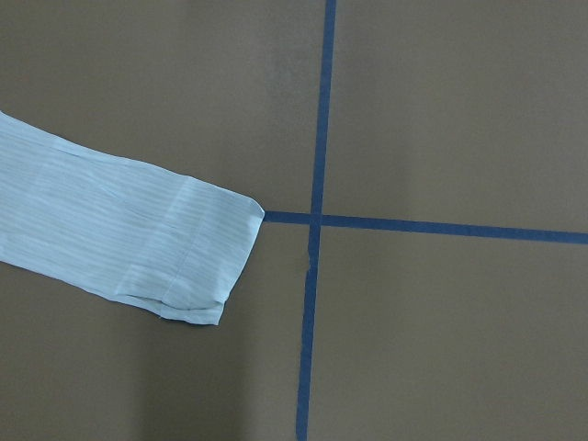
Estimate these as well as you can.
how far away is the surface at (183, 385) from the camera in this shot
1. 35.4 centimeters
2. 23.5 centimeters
1
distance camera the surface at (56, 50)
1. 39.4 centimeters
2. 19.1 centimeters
1
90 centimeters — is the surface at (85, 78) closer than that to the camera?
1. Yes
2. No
1
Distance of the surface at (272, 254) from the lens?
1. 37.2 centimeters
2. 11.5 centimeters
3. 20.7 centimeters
1
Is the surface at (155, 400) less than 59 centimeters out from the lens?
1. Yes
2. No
1
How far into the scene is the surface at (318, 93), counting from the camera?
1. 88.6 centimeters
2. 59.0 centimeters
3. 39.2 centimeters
3
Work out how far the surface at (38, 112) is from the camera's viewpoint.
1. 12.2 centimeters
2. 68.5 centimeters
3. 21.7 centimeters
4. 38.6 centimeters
4
